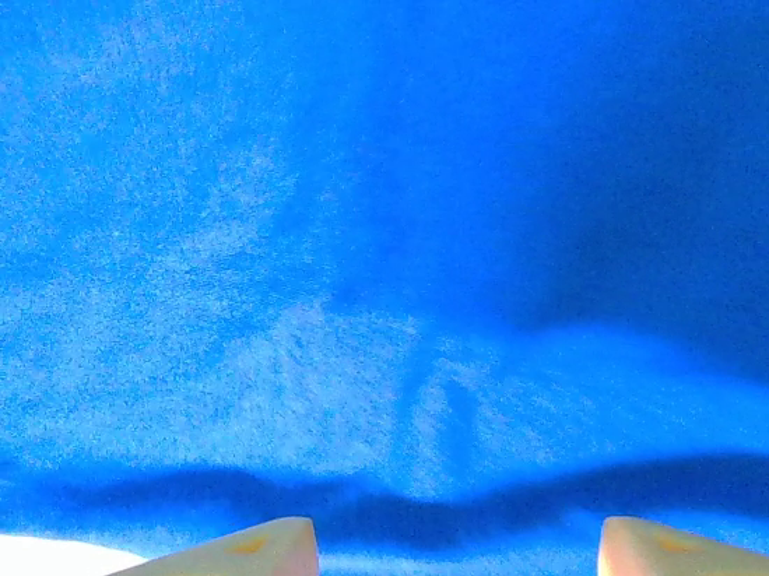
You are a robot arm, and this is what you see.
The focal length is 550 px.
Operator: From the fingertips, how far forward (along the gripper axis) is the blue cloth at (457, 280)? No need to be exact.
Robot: 5cm.
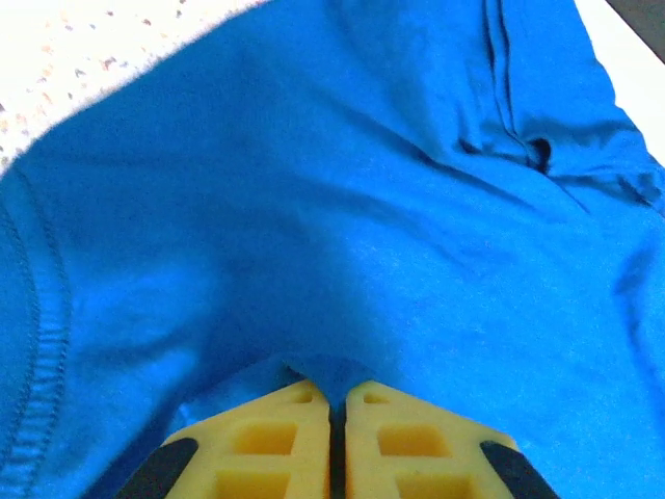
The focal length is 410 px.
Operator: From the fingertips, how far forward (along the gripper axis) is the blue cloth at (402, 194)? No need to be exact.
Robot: 9cm.
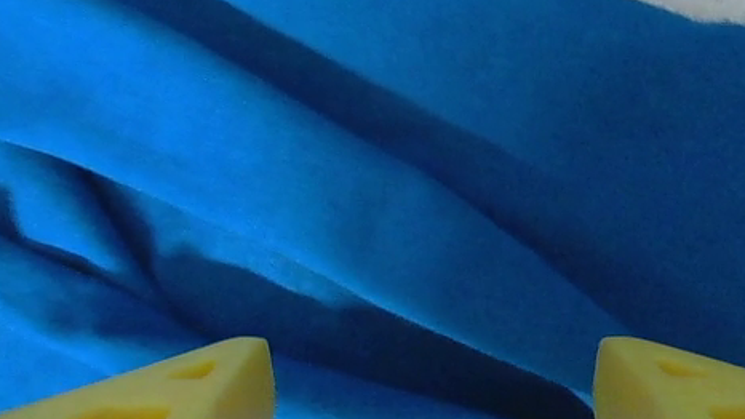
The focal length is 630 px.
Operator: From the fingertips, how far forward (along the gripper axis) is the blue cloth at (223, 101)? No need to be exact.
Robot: 6cm.
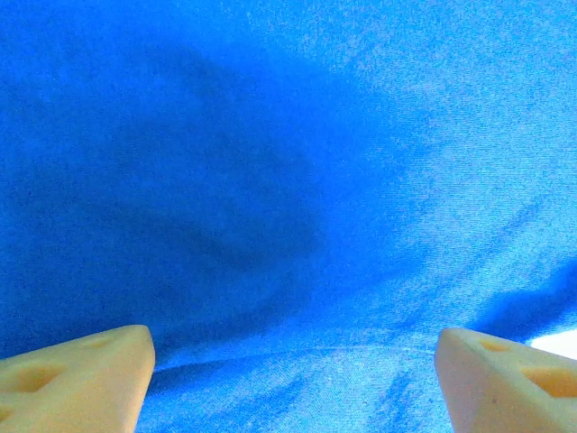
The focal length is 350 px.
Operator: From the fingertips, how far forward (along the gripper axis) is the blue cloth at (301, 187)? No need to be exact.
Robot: 4cm.
